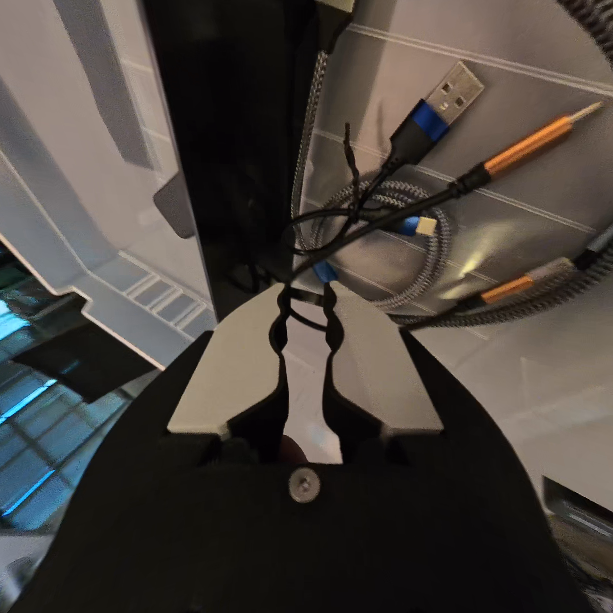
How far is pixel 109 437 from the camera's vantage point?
2.39 inches

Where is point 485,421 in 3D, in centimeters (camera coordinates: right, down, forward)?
(4.4, 2.9, 6.4)

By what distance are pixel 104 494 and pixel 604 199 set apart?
16.3 cm

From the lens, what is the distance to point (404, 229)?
0.114 m

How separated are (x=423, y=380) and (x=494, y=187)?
0.082 m

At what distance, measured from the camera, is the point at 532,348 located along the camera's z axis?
0.137m

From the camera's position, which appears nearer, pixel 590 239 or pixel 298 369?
pixel 590 239

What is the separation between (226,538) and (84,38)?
257mm

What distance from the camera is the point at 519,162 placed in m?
0.087

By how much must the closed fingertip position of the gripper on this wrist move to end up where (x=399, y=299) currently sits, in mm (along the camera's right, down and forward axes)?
(52, 7, 3)

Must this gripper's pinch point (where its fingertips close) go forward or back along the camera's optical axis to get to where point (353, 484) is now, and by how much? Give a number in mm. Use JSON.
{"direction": "back", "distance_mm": 94}

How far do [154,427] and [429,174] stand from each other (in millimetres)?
131

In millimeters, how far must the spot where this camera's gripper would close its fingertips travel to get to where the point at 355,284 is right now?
43

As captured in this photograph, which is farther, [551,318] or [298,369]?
[298,369]

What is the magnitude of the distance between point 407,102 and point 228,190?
75 mm

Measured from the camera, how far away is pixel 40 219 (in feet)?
0.520

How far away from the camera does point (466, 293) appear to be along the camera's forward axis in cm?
13.5

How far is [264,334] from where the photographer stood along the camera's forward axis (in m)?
0.091

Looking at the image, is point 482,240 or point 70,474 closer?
point 482,240

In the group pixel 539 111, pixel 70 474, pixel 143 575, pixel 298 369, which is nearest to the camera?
pixel 143 575

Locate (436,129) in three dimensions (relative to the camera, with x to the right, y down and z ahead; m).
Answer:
(0.046, -0.063, 0.091)

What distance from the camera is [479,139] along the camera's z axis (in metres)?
0.093

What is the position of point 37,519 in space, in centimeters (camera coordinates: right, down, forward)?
(-353.1, 280.2, 337.6)

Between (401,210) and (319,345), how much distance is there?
0.430 ft

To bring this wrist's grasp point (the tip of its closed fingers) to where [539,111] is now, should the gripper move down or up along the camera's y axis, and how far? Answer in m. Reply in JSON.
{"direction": "up", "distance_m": 0.051}

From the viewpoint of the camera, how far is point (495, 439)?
6.0 centimetres

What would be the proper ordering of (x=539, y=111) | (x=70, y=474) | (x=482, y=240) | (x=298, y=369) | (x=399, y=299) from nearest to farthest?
1. (x=539, y=111)
2. (x=482, y=240)
3. (x=399, y=299)
4. (x=298, y=369)
5. (x=70, y=474)
